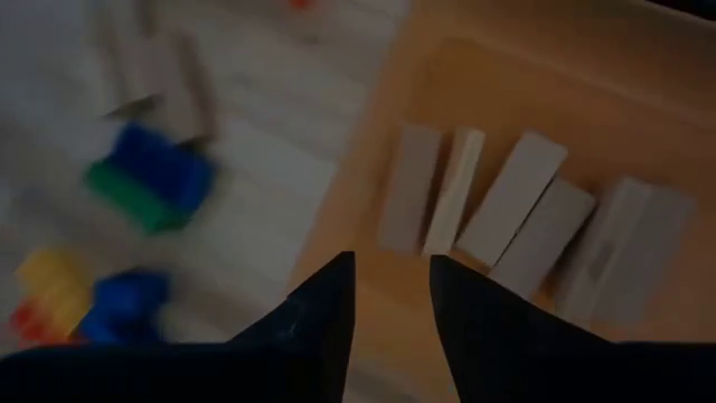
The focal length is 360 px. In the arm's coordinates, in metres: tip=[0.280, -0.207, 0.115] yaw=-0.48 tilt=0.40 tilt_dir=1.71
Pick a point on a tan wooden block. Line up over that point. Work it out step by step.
Tan wooden block: at (418, 147)
Spot straight below the gripper: (423, 229)
Gap right in the image ≈ -0.003 m
Gap up in the image ≈ 0.046 m
Image right, in the arm's axes = (cos(yaw), sin(yaw)) = (cos(-0.48), sin(-0.48)) = (0.887, -0.462)
Image up, in the arm's axes = (-sin(yaw), cos(yaw)) = (0.462, 0.887)
Move = gap right × image right + gap up × image up = -0.003 × (0.887, -0.462) + 0.046 × (0.462, 0.887) = (0.019, 0.042) m
Goal = tip + move = (0.280, -0.207) + (0.019, 0.042) = (0.299, -0.165) m
Length of the move = √(0.019² + 0.042²) = 0.046 m
Lined up already (within 0.02 m)? 0.046 ≥ 0.02, so no
